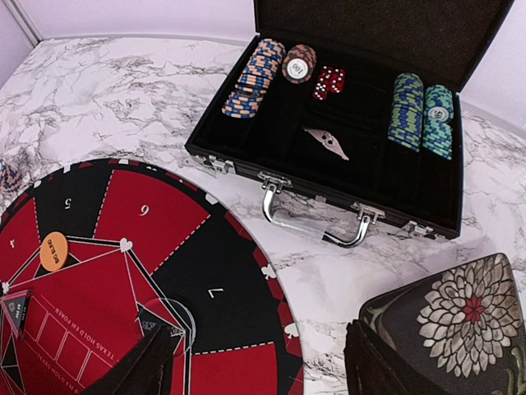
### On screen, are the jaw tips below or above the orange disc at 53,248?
Below.

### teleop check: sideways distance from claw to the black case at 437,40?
22.1 cm to the right.

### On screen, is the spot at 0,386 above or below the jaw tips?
Below.

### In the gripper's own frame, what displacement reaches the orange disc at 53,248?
24.4 cm to the left / 9.2 cm down / 16.2 cm forward.

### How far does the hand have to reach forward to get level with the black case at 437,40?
Around 25.4 cm.

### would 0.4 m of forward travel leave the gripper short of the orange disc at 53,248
Nope.

